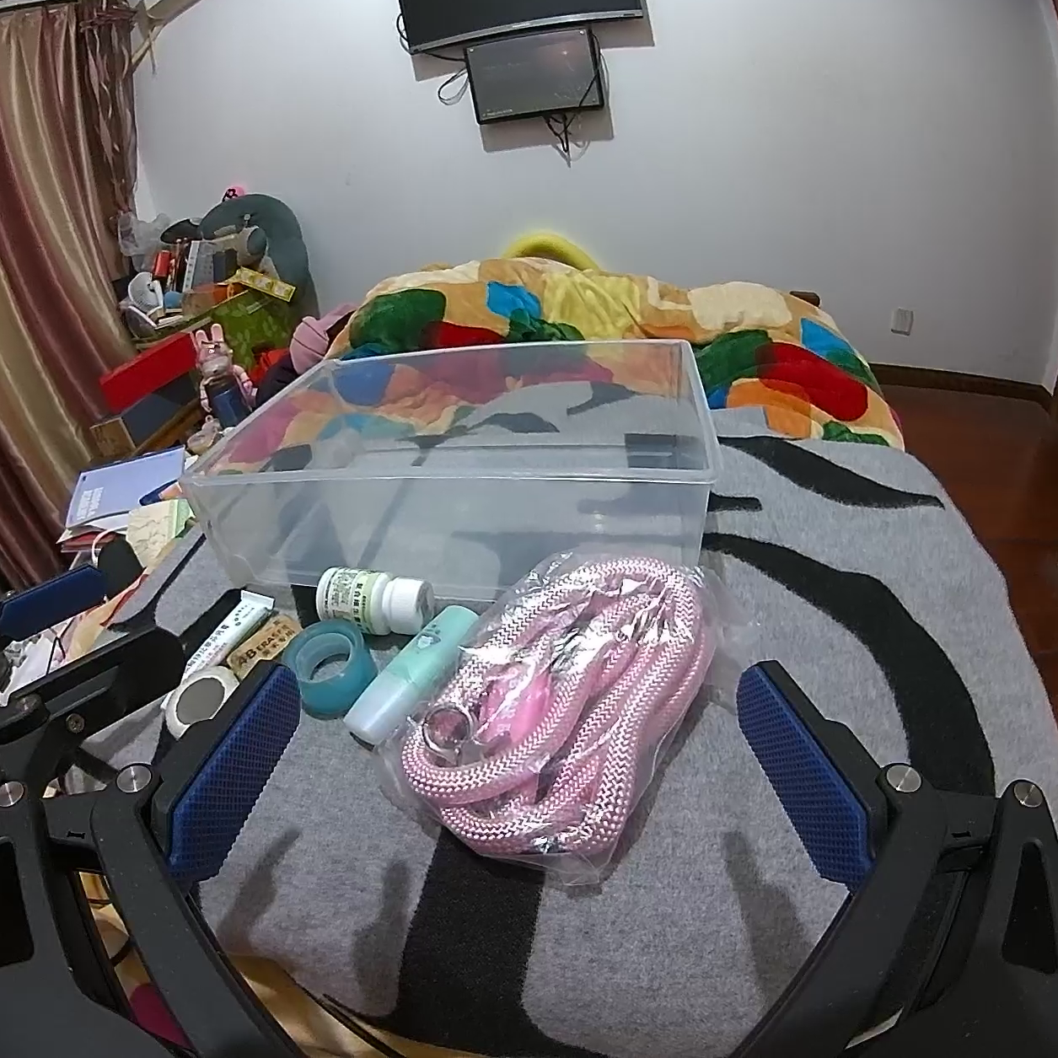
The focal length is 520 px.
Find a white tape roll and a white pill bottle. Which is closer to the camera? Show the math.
White tape roll: pixel (200, 700), depth ≈ 18.5 cm
White pill bottle: pixel (373, 599), depth ≈ 21.7 cm
Compare the depths: 18.5 < 21.7
Closer to the camera: white tape roll
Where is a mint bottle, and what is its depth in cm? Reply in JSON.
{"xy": [413, 671], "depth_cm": 19.4}
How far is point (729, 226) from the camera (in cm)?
138.7
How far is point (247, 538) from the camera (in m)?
0.25
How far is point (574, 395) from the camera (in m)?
0.33
